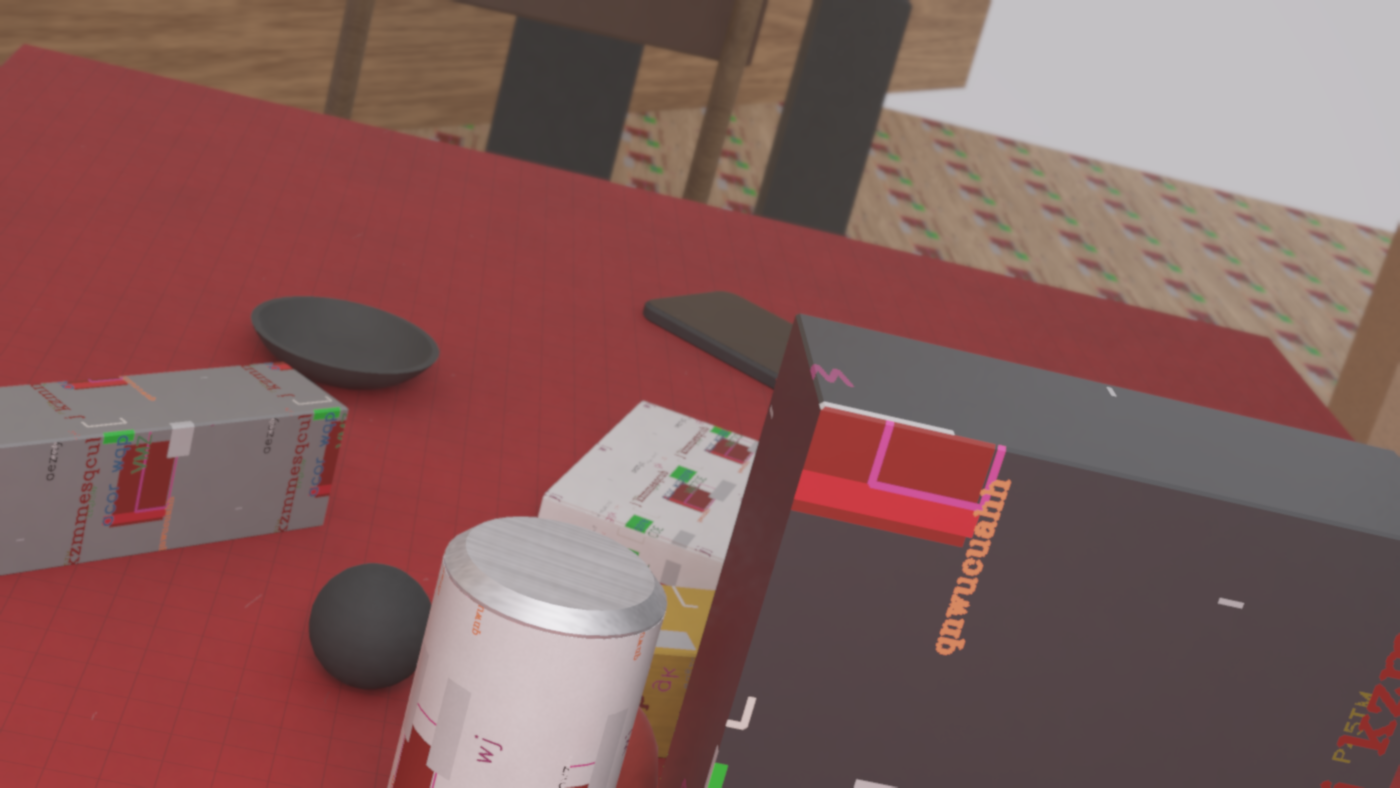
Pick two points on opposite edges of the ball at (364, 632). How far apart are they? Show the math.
Real size ≈ 3.9 cm
Endpoints: (352, 686), (381, 564)
Size in the image = √((381 - 352)² + (686 - 564)²) = 125 px
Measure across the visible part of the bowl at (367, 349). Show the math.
Real size ≈ 7.6 cm
Endpoints: (253, 324), (432, 364)
Size in the image = √((432 - 253)² + (364 - 324)²) = 183 px
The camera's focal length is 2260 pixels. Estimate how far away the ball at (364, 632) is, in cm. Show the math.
Depth = focal length × real size / size in the image = 2260 × 3.9 / 125 = 70.5 cm
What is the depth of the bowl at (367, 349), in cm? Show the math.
Depth = focal length × real size / size in the image = 2260 × 7.6 / 183 = 93.9 cm
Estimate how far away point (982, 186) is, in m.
4.884
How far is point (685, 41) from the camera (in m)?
2.299
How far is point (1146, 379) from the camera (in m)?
1.238
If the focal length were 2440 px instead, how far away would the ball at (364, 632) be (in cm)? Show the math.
Depth = focal length × real size / size in the image = 2440 × 3.9 / 125 = 76.1 cm
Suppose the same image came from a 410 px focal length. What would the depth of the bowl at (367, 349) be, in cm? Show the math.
Depth = focal length × real size / size in the image = 410 × 7.6 / 183 = 17.0 cm
